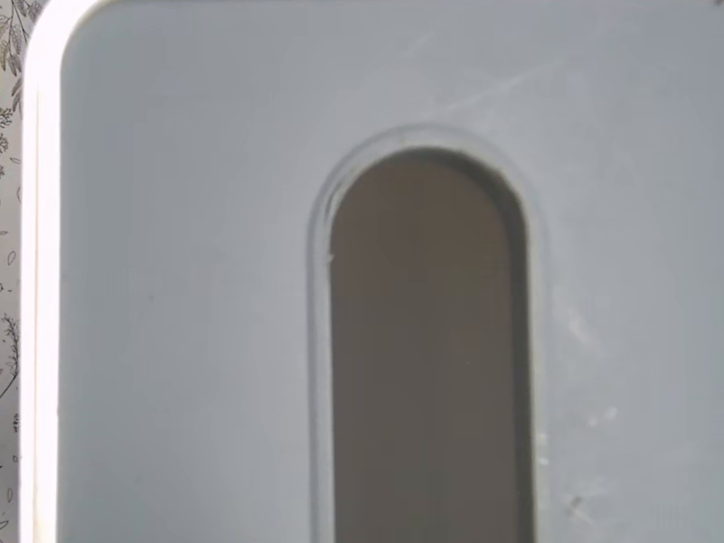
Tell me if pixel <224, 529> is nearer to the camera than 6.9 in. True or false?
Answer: True
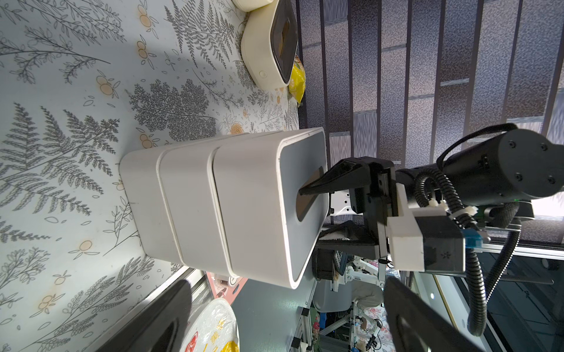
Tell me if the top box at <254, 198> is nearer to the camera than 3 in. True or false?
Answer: False
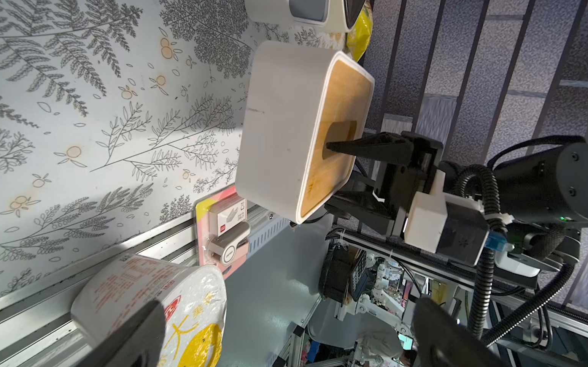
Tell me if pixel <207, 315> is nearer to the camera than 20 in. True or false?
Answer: True
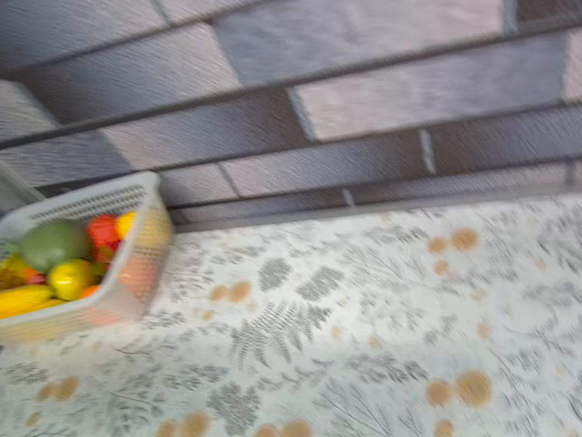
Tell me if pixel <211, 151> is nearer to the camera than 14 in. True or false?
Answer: False
